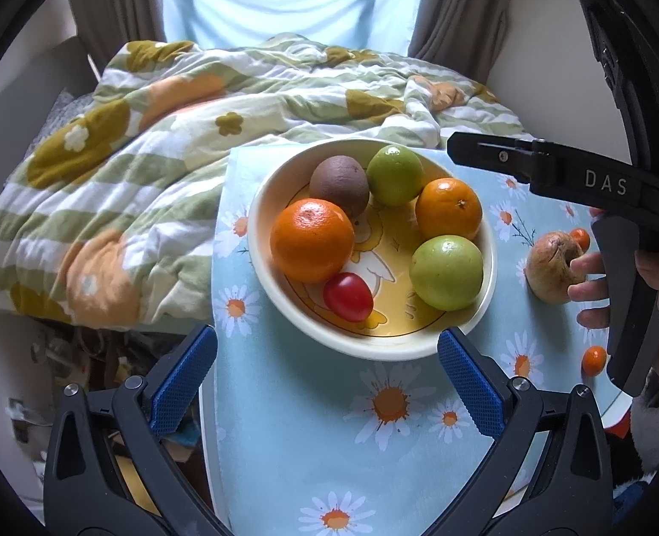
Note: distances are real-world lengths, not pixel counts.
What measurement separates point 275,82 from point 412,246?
69.8 cm

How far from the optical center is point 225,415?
148 mm

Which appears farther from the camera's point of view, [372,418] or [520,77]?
[520,77]

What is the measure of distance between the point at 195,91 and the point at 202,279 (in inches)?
20.93

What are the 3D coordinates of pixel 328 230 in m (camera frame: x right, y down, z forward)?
(-0.001, -0.023, 0.160)

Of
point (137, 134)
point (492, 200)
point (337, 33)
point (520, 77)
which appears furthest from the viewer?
point (337, 33)

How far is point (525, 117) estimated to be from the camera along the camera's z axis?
2.652 ft

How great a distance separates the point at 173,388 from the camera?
70 mm

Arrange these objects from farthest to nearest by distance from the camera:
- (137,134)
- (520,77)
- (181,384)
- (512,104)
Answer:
(512,104)
(520,77)
(137,134)
(181,384)

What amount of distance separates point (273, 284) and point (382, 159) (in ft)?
0.42

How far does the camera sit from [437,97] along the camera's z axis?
2.197 ft

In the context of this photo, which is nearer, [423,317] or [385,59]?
[423,317]

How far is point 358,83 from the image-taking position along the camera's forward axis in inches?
27.84

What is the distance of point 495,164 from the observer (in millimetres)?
96

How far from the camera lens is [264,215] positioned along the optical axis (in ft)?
0.61

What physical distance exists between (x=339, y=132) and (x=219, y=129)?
0.925 ft

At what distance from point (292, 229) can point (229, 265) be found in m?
0.07

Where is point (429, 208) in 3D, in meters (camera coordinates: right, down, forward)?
(0.077, -0.045, 0.187)

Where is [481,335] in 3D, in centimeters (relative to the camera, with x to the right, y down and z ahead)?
(12.8, 5.9, 19.1)

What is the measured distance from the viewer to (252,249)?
16.6 cm

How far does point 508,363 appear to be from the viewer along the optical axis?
0.593 ft

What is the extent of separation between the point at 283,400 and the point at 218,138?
55.1 centimetres

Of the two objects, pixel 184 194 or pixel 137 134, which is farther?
pixel 137 134
